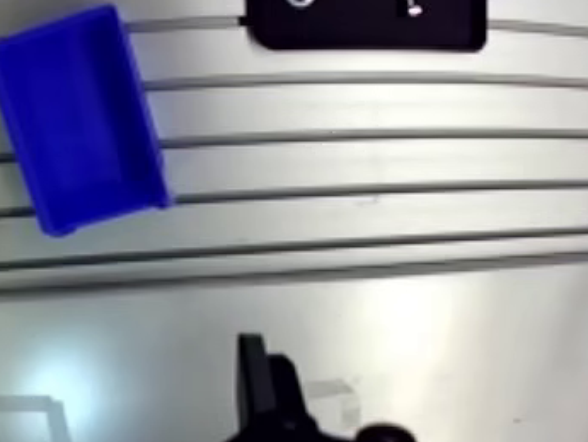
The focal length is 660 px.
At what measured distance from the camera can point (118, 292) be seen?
562 millimetres

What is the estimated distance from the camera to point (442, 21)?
0.538 m

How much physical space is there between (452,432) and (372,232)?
25.6 cm

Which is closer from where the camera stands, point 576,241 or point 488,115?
point 488,115

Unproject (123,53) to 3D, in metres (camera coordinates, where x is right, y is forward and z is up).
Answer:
(-0.116, 0.437, 0.119)

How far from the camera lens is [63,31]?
48.9 cm

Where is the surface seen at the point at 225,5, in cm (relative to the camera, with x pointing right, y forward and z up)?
(-5.1, 51.0, 17.5)

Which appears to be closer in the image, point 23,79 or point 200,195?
point 23,79

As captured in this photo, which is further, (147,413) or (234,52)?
(147,413)

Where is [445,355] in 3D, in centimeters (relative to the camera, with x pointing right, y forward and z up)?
(15.6, 64.3, -13.3)

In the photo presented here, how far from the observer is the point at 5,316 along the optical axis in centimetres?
54.9

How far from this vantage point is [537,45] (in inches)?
22.23

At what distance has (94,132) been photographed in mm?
522

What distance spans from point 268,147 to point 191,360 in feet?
0.687

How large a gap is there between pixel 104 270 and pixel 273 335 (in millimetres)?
166

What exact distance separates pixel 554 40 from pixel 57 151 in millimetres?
460

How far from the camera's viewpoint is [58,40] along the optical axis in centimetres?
49.0

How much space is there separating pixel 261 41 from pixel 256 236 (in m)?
0.171

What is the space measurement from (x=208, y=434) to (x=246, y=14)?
400 millimetres

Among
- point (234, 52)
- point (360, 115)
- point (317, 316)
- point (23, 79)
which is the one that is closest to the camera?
point (23, 79)

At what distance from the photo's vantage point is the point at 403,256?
0.611 metres

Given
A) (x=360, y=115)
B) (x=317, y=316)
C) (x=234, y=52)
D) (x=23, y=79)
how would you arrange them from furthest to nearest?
(x=317, y=316) > (x=360, y=115) > (x=234, y=52) > (x=23, y=79)

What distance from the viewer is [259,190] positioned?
56.7 centimetres
